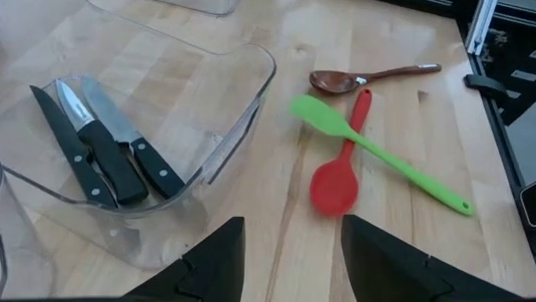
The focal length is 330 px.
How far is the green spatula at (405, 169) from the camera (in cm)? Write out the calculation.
Actual size ~ 19.9 cm
Endpoints: (295, 99), (473, 213)
Apparent size = sqrt((473 - 295)**2 + (213 - 99)**2) = 211 px
Depth = focal length * actual size / apparent size = 330 * 19.9 / 211 = 31.1 cm
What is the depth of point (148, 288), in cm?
6.1
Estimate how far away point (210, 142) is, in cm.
31.2
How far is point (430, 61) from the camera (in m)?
0.461
